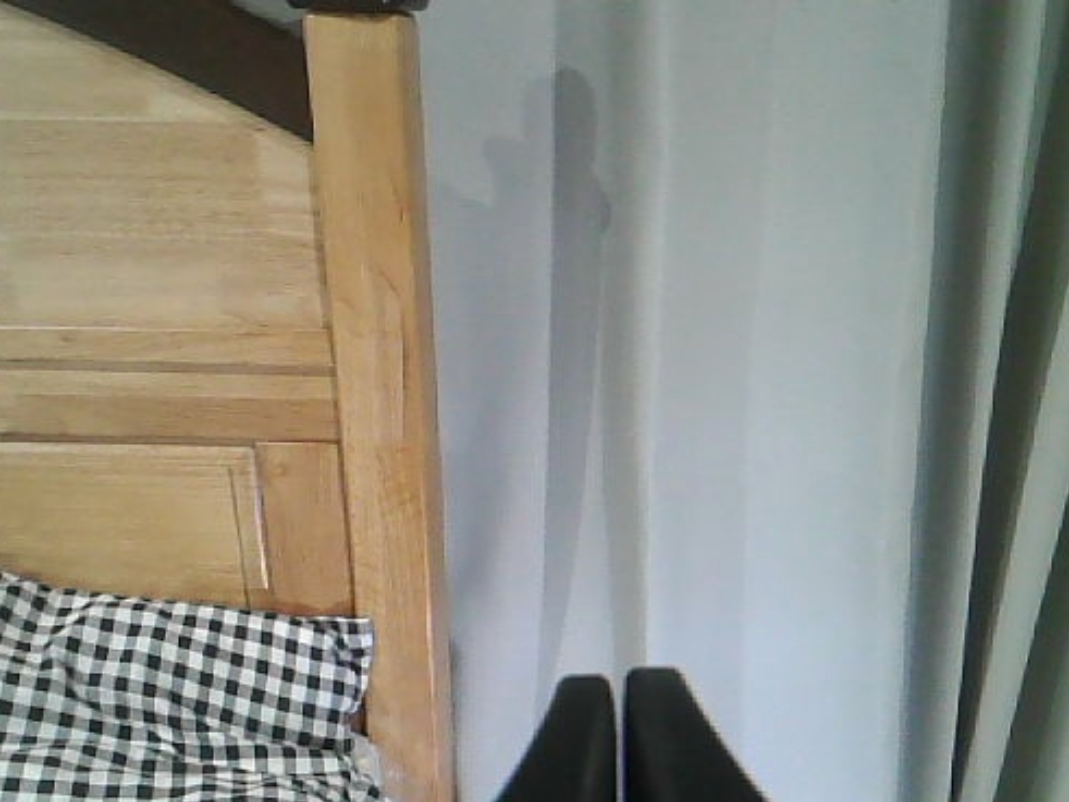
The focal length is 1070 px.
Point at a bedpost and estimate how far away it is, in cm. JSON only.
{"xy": [364, 64], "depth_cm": 69.8}
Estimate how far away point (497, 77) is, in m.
0.830
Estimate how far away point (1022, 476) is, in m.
1.001
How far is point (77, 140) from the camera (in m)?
0.737
